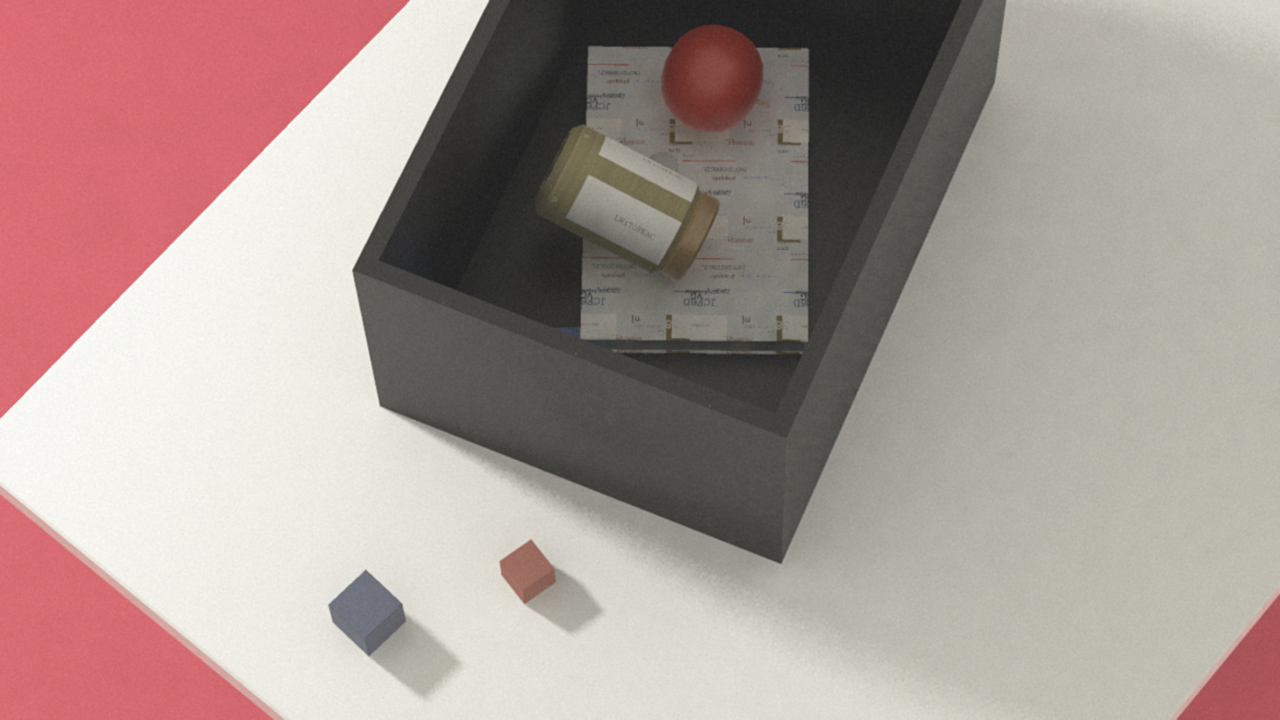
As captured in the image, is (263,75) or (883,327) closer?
(883,327)

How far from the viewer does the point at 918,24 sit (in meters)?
2.689

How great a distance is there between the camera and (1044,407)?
2.641 m

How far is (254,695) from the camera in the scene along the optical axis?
8.439 ft

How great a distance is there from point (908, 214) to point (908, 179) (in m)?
0.067

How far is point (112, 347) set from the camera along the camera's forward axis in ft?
8.769

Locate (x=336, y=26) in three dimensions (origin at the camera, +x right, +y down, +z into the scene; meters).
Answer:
(-0.281, -0.309, 3.551)

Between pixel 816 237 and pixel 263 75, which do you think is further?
pixel 263 75

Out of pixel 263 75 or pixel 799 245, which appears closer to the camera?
pixel 799 245

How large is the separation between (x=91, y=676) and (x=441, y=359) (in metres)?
0.888

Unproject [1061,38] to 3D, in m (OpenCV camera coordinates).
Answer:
(0.303, -0.231, 2.758)

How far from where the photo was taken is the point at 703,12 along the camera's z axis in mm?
2769

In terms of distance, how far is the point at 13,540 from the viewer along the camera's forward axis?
3349 millimetres

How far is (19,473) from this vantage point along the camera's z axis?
2.635m

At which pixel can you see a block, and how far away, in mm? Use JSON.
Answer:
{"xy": [527, 571], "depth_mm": 2571}

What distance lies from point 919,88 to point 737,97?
0.162 meters

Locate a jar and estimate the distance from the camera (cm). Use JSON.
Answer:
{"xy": [626, 203], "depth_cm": 259.5}

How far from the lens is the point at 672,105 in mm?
2663

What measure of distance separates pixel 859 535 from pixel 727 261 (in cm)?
21.5
